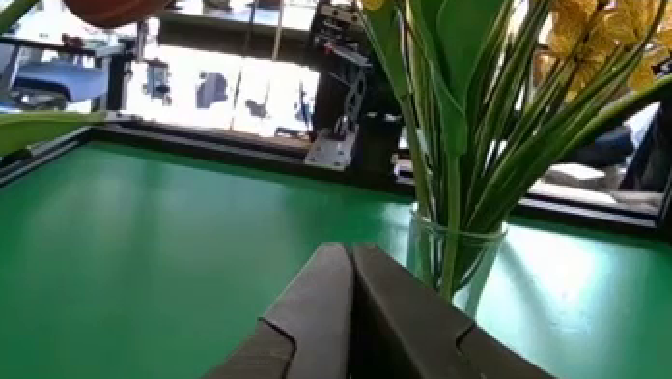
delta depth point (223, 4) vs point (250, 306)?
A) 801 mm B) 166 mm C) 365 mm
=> A
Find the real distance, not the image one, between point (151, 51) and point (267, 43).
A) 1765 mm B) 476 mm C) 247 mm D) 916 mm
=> B
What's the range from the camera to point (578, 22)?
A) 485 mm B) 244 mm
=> B
